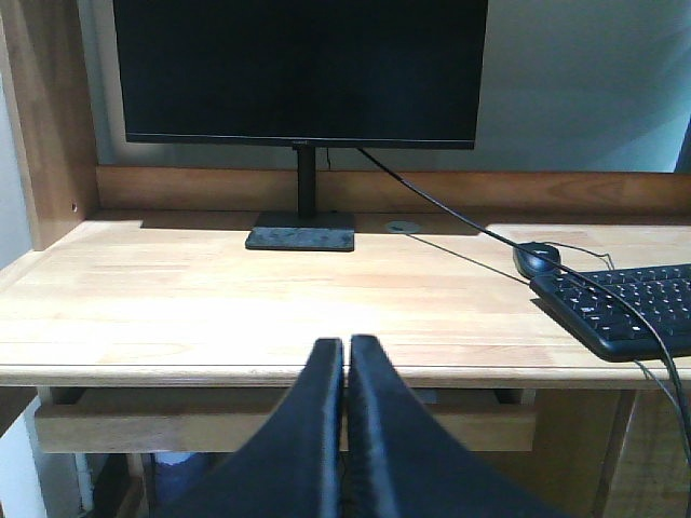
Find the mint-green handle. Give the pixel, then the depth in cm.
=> not in frame
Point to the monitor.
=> x=300, y=70
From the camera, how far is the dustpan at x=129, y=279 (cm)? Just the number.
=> not in view
